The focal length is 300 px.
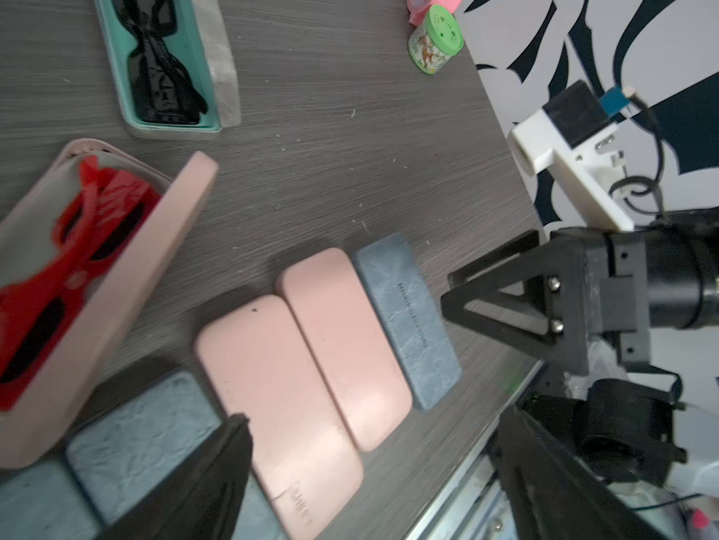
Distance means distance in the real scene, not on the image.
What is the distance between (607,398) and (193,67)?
0.501 metres

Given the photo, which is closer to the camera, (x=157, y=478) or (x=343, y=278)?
(x=157, y=478)

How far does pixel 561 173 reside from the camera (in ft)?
0.560

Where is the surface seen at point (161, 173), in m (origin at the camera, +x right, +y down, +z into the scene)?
(-0.157, -0.073, 0.245)

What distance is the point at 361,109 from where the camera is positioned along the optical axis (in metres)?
0.377

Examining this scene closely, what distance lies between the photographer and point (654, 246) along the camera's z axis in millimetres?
155

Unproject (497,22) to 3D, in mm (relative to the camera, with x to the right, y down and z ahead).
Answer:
(263, -442, 550)

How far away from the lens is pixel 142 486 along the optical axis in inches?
7.03

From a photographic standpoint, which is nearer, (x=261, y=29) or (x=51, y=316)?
(x=51, y=316)

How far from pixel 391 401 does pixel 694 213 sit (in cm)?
23.8

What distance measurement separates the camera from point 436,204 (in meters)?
0.410

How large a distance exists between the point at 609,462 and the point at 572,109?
1.056 ft

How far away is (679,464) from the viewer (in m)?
0.267

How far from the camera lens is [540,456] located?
2.95 inches

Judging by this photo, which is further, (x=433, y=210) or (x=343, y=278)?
(x=433, y=210)

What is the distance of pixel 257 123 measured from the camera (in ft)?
0.980

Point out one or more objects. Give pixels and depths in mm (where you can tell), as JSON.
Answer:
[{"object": "pink glasses case", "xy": [118, 290]}, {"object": "teal-lined case", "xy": [166, 70], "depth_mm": 254}]

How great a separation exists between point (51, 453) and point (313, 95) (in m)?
0.346
